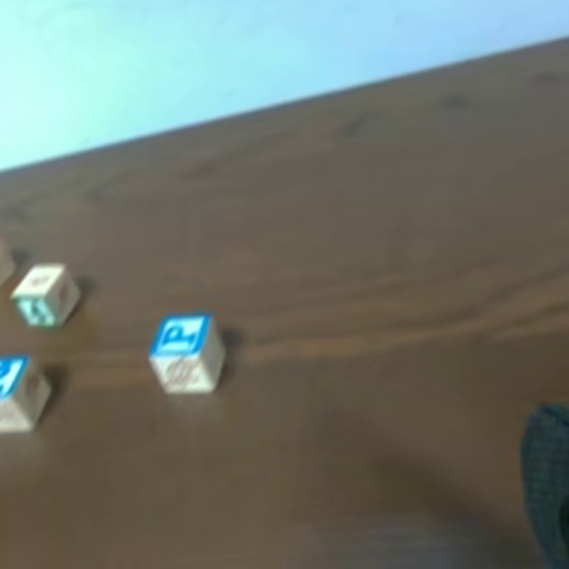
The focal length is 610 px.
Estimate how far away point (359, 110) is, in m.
0.555
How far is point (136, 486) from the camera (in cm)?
29.6
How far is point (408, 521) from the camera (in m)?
0.245
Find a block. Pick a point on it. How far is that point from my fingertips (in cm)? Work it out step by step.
Where the fingertips would meet: pixel (216, 453), depth ≈ 9.5 cm
Block: pixel (188, 346), depth ≈ 32.2 cm
Forward = object depth - fingertip depth = 32.2 - 9.5 = 22.7 cm
Right of the fingertips ≈ -1.5 cm
Down from the fingertips ≈ 2.6 cm
Total distance = √(forward² + right² + down²) = √(22.7² + (-1.5)² + 2.6²) = 22.9 cm
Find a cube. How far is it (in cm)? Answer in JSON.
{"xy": [10, 395], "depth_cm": 33.4}
